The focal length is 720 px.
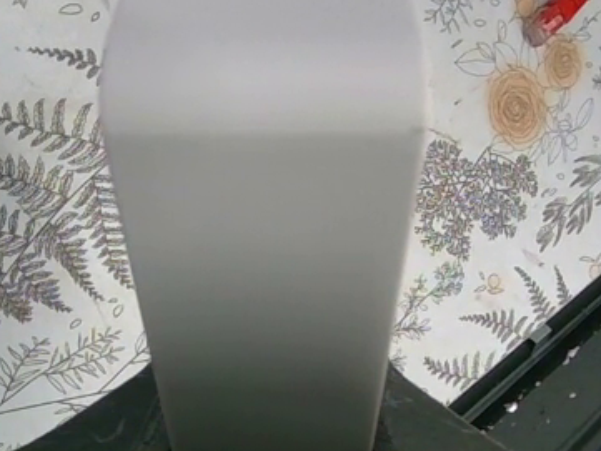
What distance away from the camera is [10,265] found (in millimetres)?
260

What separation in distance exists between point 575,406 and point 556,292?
0.213 ft

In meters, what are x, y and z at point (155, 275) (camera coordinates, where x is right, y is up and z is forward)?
(-0.012, -0.004, 0.061)

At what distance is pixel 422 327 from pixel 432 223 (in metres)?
0.050

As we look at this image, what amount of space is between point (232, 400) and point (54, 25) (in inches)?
9.07

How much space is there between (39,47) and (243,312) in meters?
0.232

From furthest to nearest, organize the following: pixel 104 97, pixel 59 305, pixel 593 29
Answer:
1. pixel 593 29
2. pixel 59 305
3. pixel 104 97

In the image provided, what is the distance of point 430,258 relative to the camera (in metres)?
0.347

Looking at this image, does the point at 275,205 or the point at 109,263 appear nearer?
the point at 275,205

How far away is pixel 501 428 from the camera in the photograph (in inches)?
14.48

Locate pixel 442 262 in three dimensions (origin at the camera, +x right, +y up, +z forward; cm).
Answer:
(6.9, -1.8, 35.1)

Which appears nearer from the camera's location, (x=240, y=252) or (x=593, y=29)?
(x=240, y=252)

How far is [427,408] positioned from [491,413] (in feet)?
0.958

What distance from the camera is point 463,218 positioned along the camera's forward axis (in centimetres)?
35.7

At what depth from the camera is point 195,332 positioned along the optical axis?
0.067 metres

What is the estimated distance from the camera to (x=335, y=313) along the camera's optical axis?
66 mm

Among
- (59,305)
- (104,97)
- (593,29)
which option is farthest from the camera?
(593,29)

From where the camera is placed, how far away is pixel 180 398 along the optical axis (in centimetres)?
7.4

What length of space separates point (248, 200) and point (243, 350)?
19 millimetres

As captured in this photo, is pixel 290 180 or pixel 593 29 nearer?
pixel 290 180

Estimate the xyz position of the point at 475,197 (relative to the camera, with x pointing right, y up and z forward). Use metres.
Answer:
(0.087, 0.014, 0.360)

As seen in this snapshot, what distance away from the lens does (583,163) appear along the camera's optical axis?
0.396 m

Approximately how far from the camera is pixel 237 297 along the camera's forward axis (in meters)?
0.064
